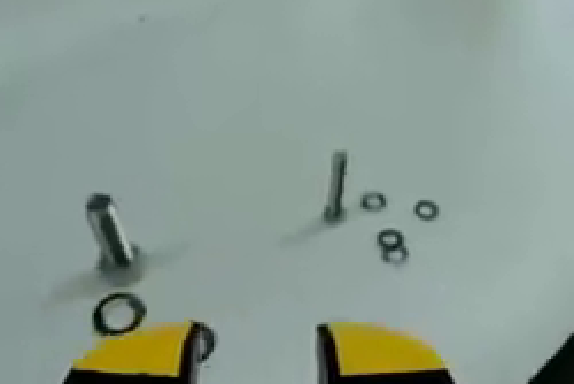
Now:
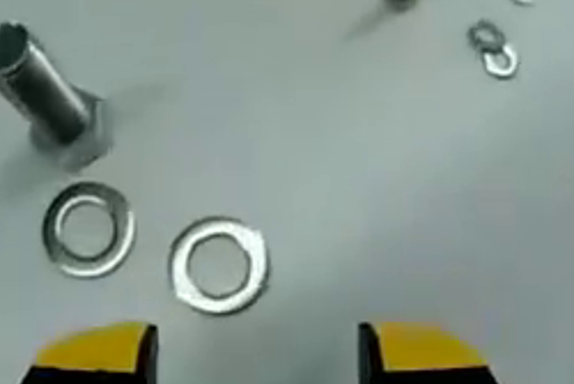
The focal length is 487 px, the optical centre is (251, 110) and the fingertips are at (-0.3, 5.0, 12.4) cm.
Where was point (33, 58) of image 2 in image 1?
[110, 213]
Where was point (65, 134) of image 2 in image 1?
[120, 261]
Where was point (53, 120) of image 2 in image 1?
[115, 251]
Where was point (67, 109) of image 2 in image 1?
[122, 249]
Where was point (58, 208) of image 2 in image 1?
[105, 303]
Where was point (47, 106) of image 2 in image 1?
[113, 241]
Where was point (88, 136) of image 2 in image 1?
[130, 269]
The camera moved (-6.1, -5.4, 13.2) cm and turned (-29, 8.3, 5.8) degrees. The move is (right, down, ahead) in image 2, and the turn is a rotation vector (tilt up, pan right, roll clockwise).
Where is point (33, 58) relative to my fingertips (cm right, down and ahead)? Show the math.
Same point in image 1: (110, 213)
Lens distortion: too large to triangulate
Depth: about 13.1 cm
Right of the camera: about -6.3 cm
Down from the camera: about -1.5 cm
Offset = (right, down, depth) - fingertips = (-6.3, -1.5, 13.1) - (-0.3, 5.0, 12.4) = (-6.0, -6.5, 0.7) cm
If I closed now, would that point be between the fingertips? no
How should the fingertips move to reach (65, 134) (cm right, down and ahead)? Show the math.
Same point in image 1: (120, 261)
Lens distortion: too large to triangulate
Depth: about 16.7 cm
Right of the camera: about -6.7 cm
Down from the camera: about 0.9 cm
Offset = (right, down, depth) - fingertips = (-6.7, 0.9, 16.7) - (-0.3, 5.0, 12.4) = (-6.4, -4.1, 4.3) cm
If I closed now, would that point be between the fingertips? no
